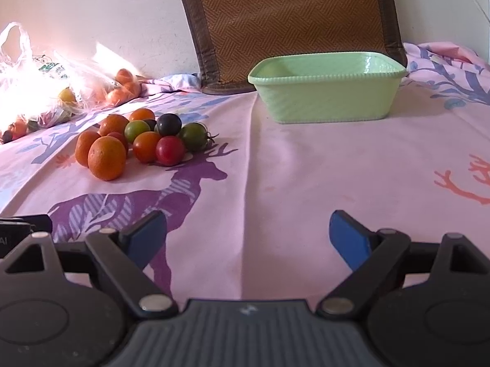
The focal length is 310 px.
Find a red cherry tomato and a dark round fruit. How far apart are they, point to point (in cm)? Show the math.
Red cherry tomato: at (169, 150), depth ≈ 27.5 cm
Dark round fruit: at (169, 124), depth ≈ 29.0 cm
Offset across the image ≈ 2.5 cm
Depth offset = 29.0 - 27.5 = 1.5 cm
Straight-line distance = √(offset across the image² + depth offset²) = √(2.5² + 1.5²) = 2.9 cm
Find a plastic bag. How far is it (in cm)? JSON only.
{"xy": [34, 92], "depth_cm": 49.0}
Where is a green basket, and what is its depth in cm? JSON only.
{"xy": [355, 85], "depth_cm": 28.6}
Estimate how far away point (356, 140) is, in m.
0.276
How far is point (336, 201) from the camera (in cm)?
20.3
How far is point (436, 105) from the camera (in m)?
0.325
